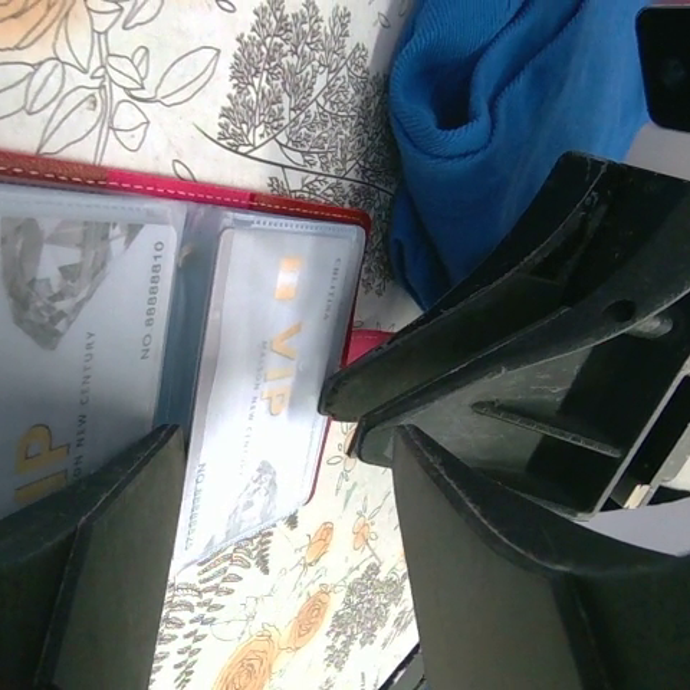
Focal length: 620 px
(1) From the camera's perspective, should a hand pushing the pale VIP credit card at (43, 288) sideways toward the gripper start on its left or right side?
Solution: Left
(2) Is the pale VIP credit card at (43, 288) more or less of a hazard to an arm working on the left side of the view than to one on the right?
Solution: More
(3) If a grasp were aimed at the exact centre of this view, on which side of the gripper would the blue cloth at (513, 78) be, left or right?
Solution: Right
